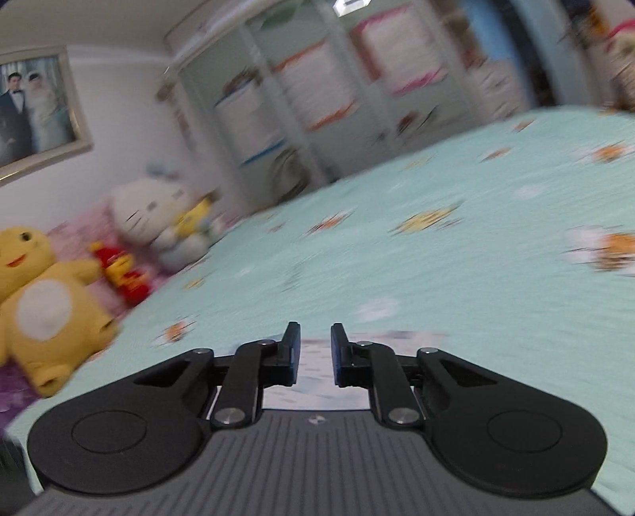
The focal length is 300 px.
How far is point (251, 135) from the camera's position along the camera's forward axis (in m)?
2.31

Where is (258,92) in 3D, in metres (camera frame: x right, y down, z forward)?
(-0.495, -1.363, 2.113)

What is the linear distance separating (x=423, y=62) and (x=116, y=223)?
217.8cm

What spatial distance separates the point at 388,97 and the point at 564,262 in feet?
6.73

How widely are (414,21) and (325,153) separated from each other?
4.230ft

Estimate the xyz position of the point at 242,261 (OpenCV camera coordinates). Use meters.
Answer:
(-0.231, 0.006, 0.882)

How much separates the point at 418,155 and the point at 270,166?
1541 millimetres

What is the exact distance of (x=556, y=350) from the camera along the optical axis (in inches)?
6.69

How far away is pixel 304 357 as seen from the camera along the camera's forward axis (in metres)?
0.33

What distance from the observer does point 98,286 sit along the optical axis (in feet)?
3.43

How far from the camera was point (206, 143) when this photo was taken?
2314mm

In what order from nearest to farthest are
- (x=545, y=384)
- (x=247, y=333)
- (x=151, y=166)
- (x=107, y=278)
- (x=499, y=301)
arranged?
1. (x=545, y=384)
2. (x=499, y=301)
3. (x=247, y=333)
4. (x=107, y=278)
5. (x=151, y=166)

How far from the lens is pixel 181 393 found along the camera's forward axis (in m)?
0.06

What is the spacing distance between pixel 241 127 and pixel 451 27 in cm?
193.0

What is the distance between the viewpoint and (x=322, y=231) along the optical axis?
2.535ft

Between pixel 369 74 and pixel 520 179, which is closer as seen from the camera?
pixel 520 179

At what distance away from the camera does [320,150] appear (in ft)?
7.34

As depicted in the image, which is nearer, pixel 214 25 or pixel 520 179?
pixel 520 179

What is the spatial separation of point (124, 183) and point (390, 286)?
5.857ft

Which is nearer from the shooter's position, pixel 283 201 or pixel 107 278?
pixel 107 278

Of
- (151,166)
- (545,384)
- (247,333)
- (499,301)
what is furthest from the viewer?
(151,166)

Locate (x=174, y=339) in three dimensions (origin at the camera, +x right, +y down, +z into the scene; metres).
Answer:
(-0.308, 0.172, 0.566)

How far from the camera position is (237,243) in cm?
117.7
